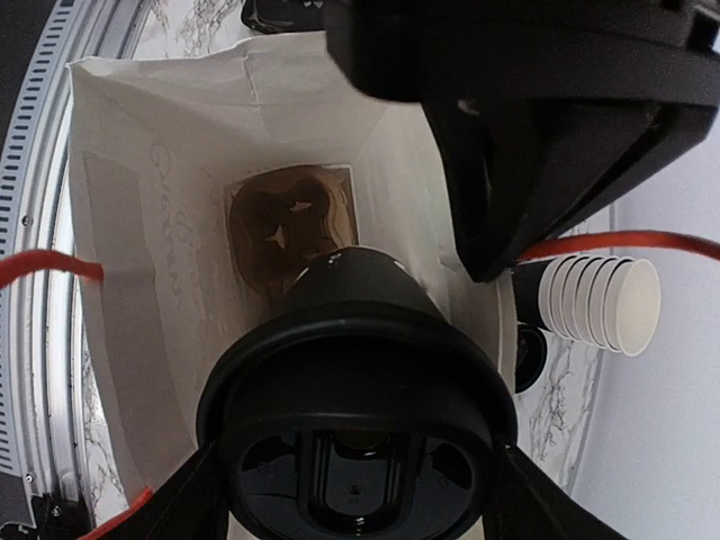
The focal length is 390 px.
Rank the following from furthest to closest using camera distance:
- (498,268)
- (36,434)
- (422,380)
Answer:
(36,434)
(498,268)
(422,380)

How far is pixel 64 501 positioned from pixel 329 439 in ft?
1.433

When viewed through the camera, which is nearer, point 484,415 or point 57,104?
point 484,415

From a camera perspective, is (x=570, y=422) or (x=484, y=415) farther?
(x=570, y=422)

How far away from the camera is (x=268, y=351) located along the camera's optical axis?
86 millimetres

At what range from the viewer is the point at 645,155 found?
5.4cm

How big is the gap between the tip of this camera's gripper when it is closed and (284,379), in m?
0.034

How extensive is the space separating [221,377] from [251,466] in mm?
22

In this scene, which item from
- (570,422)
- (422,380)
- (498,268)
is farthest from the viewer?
(570,422)

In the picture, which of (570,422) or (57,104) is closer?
(57,104)

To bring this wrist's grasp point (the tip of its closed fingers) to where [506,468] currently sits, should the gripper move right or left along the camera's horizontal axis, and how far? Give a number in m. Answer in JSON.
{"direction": "right", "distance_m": 0.035}

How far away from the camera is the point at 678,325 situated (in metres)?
0.426

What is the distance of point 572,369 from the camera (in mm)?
510

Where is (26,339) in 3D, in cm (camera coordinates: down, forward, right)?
(7.1, 28.7, -32.3)

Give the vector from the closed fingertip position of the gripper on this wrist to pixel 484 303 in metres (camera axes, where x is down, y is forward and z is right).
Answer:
(-0.040, 0.027, 0.042)

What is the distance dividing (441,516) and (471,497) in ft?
0.034

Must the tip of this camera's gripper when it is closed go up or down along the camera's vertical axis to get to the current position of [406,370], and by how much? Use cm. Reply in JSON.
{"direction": "up", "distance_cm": 2.9}

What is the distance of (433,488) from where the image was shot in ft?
0.271

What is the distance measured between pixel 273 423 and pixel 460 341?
0.046 m

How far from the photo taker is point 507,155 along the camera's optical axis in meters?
0.060

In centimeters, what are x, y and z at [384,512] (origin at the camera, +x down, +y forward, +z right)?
(4.7, 6.4, 0.6)

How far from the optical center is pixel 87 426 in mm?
305

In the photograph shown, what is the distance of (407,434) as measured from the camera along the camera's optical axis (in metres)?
0.078

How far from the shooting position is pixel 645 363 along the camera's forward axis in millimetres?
473

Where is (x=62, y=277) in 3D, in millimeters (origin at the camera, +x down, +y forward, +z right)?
(9, 303, -278)

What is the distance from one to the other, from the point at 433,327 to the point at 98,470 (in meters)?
0.407

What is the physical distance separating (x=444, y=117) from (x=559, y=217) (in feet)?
0.126
